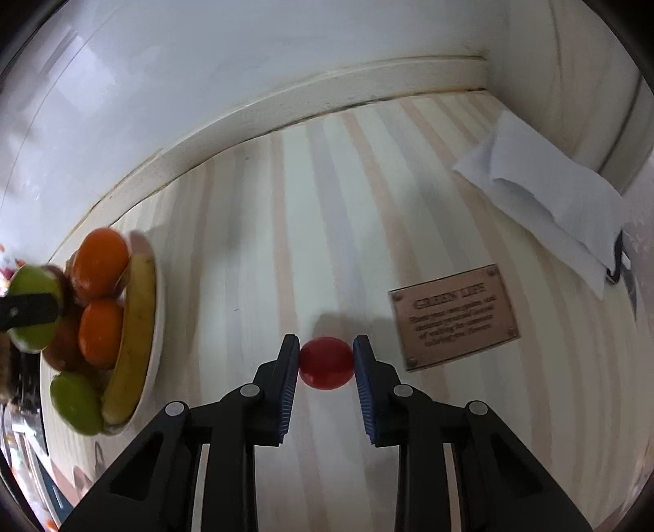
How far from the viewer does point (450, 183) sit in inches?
6.41

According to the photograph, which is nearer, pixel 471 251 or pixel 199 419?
pixel 199 419

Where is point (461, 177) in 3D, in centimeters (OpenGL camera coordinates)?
(10.5, 7.7, -16.3)

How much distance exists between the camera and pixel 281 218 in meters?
0.189

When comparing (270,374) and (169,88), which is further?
(169,88)

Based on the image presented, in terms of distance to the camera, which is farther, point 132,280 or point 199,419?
point 132,280

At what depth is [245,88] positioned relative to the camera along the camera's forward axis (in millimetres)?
199

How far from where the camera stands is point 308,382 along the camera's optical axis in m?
0.121

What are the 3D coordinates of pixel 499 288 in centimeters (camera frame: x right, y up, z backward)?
(10.7, -0.7, -12.8)

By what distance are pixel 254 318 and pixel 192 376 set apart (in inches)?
2.73

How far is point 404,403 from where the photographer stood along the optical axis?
0.235ft

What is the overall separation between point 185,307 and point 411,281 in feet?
0.565

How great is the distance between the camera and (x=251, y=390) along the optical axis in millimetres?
78

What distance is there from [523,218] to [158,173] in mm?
380

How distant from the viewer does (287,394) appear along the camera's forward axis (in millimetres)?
87

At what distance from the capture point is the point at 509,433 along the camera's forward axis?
0.050m

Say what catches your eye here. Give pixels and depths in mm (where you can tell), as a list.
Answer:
- striped mat (327, 205): 182 mm
- brown plaque (454, 317): 131 mm
- small red tomato (326, 362): 118 mm
- folded white cloth (544, 188)
- plate (157, 323): 150 mm

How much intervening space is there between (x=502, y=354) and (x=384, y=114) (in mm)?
231
